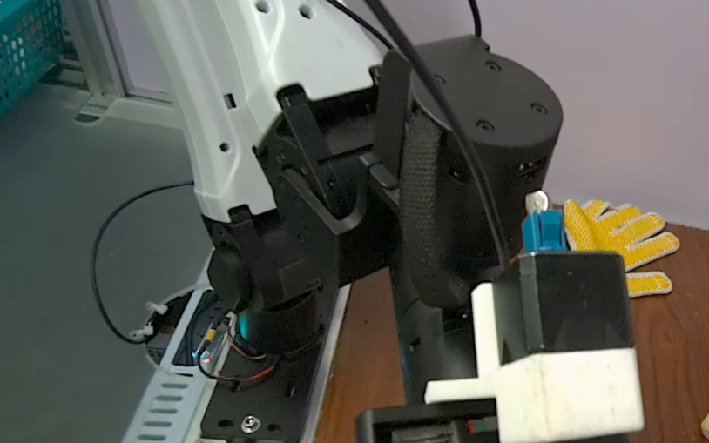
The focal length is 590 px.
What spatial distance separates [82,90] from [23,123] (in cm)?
7.8

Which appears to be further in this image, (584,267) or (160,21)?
(160,21)

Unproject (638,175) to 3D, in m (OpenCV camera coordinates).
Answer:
(0.361, -0.063, 0.706)

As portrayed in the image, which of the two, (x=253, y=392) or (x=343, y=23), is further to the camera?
(x=253, y=392)

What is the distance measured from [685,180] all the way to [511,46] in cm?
27.7

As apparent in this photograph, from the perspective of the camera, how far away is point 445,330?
0.771 ft

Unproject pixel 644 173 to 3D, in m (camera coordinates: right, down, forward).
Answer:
(0.366, -0.065, 0.702)

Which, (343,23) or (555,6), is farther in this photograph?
(555,6)

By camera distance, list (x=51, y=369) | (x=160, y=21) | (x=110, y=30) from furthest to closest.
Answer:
(x=110, y=30), (x=51, y=369), (x=160, y=21)

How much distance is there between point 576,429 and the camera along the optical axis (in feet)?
0.418

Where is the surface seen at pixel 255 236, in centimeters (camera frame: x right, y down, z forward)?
(-6.0, 1.2, 44.8)

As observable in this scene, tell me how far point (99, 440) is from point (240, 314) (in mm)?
129

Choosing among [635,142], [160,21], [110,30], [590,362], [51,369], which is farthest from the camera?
[110,30]

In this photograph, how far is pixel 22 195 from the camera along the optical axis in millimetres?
710

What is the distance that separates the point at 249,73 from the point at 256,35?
0.019m

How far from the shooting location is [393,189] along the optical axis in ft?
0.869

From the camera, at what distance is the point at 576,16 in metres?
0.627

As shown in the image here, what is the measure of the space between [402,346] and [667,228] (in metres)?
0.597

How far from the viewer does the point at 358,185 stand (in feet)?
0.964

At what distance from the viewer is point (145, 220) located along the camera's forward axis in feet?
2.263

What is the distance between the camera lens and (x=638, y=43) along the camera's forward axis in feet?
2.041

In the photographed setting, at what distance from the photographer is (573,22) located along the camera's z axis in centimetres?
63.1

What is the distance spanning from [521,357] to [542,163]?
105 millimetres
